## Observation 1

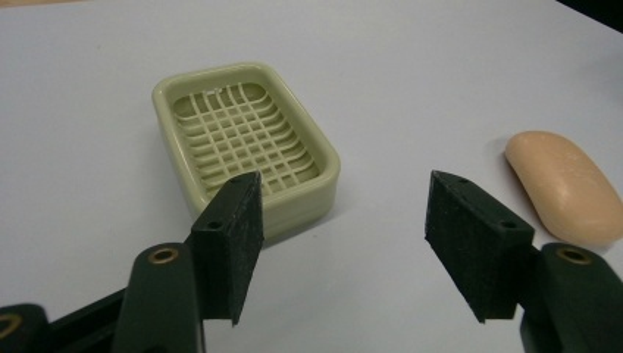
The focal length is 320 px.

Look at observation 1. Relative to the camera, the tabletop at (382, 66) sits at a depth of 303 mm.
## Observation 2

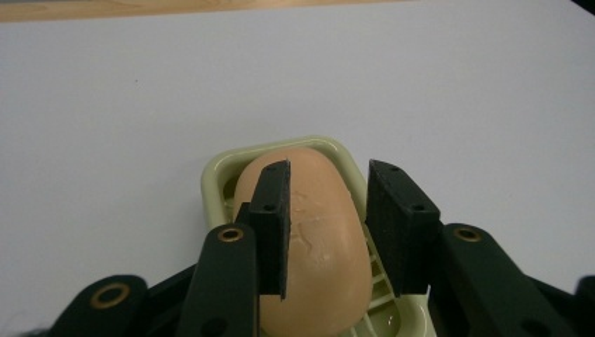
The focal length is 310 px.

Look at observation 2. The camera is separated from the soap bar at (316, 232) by 99 mm.
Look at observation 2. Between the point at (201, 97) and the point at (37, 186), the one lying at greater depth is the point at (201, 97).
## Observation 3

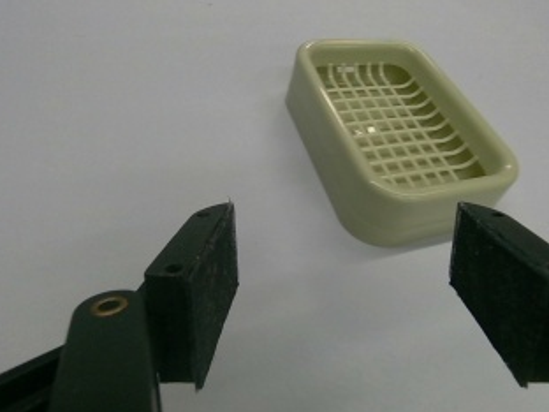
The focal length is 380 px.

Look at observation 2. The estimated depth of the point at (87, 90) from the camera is 216 mm.
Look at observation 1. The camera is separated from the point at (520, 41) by 370 mm.
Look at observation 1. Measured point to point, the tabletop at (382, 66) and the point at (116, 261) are 264 mm apart.
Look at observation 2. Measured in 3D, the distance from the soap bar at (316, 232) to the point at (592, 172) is 267 mm.
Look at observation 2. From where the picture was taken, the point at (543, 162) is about 238 mm away.
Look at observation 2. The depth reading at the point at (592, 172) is 239 mm.
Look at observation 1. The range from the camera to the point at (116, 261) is 163 mm.
